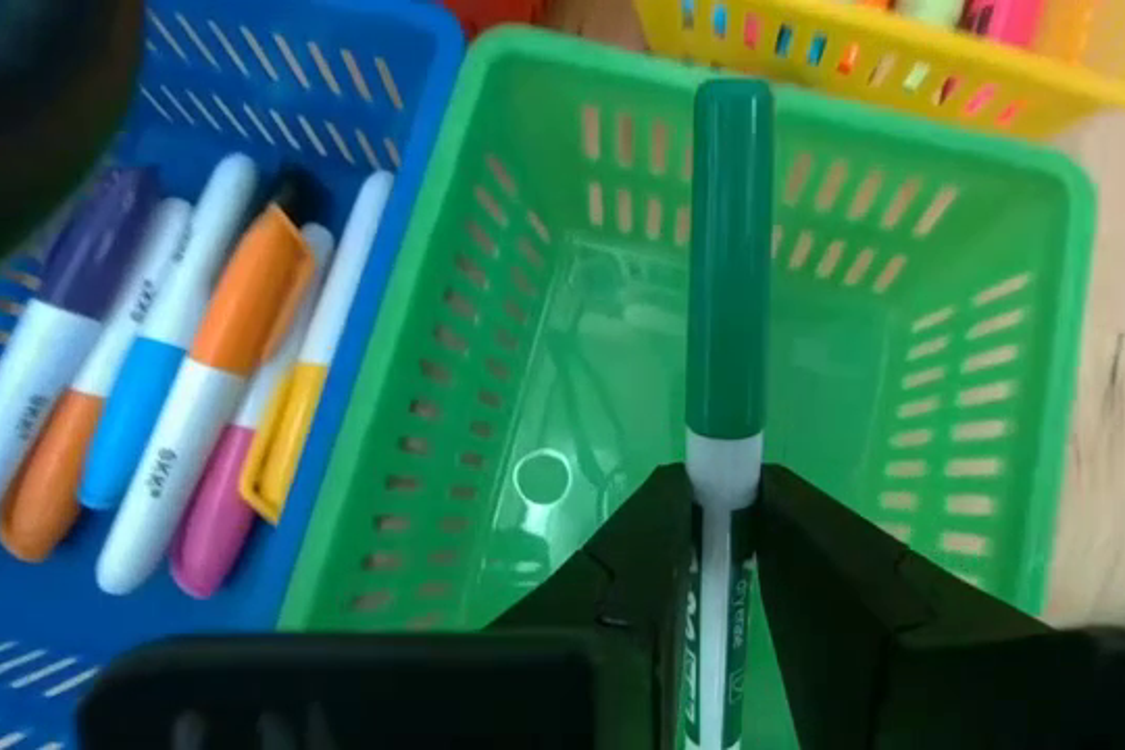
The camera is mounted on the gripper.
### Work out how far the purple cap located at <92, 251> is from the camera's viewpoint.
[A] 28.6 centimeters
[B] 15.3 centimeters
B

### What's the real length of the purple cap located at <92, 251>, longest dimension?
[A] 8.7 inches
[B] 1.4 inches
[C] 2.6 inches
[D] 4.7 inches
B

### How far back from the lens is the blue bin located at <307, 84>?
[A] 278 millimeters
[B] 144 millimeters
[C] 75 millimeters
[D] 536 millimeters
B

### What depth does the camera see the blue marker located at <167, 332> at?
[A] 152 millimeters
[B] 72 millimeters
A

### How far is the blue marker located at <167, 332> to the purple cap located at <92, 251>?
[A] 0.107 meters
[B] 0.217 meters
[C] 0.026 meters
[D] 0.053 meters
C

